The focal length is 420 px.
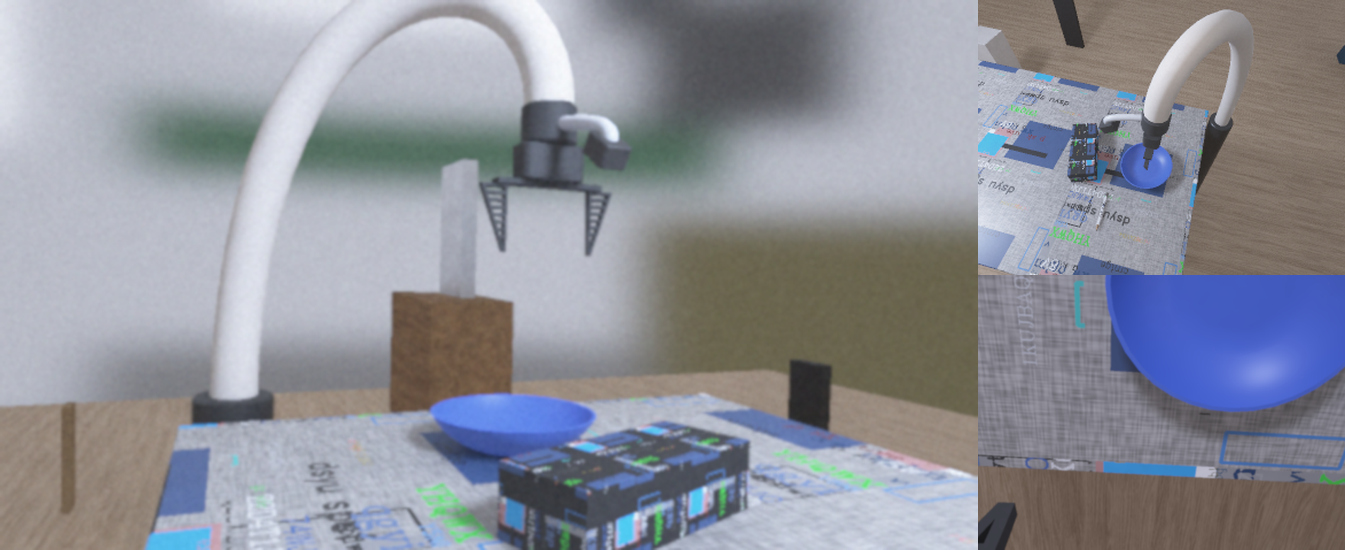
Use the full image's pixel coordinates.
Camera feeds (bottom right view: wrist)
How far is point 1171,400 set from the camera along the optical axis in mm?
317

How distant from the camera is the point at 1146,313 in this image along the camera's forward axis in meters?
0.266

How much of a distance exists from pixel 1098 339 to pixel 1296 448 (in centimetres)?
18.0

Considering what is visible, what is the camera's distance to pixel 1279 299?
0.273 metres

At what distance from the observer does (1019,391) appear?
0.312 m

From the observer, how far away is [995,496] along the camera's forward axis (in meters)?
1.484

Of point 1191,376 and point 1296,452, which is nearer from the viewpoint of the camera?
point 1191,376

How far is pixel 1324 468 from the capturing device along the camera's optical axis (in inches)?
13.88

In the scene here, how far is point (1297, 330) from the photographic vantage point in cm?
27.9

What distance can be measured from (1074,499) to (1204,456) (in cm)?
123.1

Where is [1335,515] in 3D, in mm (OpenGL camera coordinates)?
(638, -377, -1545)

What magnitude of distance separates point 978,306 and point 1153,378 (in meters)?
0.125

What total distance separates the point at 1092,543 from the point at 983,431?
1.378 m

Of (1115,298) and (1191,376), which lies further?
(1191,376)

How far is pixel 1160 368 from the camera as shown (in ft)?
0.897

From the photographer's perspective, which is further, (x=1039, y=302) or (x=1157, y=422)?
(x=1157, y=422)

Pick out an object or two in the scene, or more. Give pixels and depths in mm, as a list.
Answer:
- bowl [1244,332]: 285 mm

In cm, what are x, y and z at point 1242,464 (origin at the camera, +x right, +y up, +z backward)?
(6.7, -4.3, -34.9)
